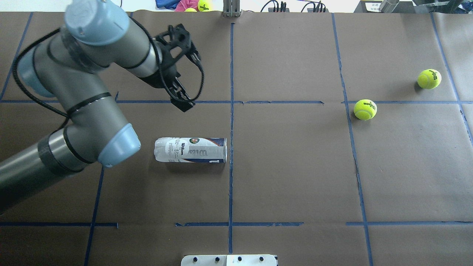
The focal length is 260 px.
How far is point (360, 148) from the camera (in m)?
0.839
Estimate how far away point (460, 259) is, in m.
0.731
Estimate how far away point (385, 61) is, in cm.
96.6
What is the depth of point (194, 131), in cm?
85.9
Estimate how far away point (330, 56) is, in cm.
97.1
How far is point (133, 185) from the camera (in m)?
0.793
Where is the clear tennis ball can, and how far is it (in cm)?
(167, 149), 76.2 cm
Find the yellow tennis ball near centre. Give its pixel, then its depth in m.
(365, 109), 0.824 m
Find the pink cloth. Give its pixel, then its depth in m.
(183, 5), 1.158 m
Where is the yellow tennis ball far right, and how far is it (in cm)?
(429, 78), 87.2 cm
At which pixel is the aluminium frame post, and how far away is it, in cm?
(231, 8), 99.0 cm
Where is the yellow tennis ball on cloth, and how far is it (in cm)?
(203, 6), 111.9 cm
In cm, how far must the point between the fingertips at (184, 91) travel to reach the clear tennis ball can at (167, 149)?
19.3
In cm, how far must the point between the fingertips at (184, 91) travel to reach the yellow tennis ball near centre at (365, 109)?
56.9
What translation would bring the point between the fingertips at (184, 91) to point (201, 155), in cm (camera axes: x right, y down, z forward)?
2.9, 17.8, 10.9
